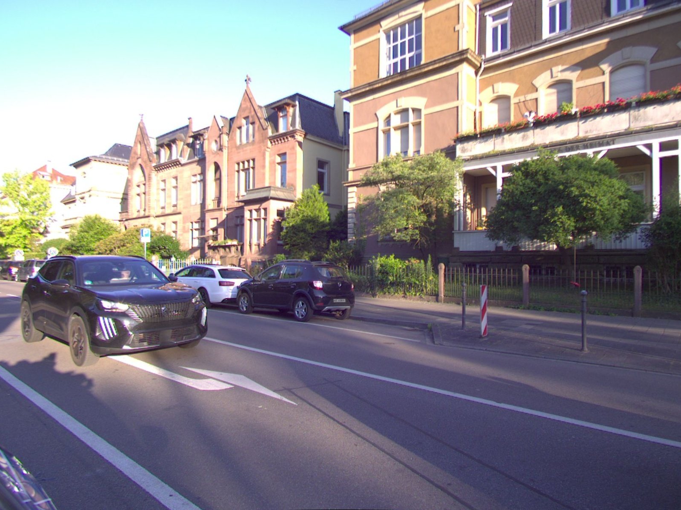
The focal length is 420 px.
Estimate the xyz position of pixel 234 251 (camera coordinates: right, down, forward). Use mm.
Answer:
(-7545, -208, 30395)

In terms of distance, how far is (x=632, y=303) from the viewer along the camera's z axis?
12.0m

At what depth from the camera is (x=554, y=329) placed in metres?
9.78

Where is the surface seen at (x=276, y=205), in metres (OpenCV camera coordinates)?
(-4.19, -3.17, 27.83)

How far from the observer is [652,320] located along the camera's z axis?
10596 millimetres

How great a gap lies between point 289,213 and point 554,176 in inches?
626

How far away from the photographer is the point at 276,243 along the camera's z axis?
28.0 m

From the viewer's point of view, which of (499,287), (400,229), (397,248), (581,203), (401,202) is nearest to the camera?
(581,203)

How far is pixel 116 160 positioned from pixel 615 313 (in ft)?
193

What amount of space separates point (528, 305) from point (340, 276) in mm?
5890

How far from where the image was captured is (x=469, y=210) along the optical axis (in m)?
17.4

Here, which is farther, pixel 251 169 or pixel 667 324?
pixel 251 169

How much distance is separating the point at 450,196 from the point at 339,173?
52.1 ft

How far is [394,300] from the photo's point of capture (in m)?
16.1

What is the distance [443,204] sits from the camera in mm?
19138

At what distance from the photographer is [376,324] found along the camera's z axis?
11643 millimetres

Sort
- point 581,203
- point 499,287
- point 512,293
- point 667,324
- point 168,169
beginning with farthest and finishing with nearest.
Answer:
1. point 168,169
2. point 499,287
3. point 512,293
4. point 581,203
5. point 667,324

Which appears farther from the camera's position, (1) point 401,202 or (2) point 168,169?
(2) point 168,169

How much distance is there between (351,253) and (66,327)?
16.8m

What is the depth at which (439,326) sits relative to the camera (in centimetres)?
1038

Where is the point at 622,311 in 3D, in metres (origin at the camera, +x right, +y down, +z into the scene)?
(7.59, 1.49, 11.36)

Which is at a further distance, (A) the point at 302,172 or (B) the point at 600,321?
(A) the point at 302,172

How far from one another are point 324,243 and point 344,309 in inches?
580
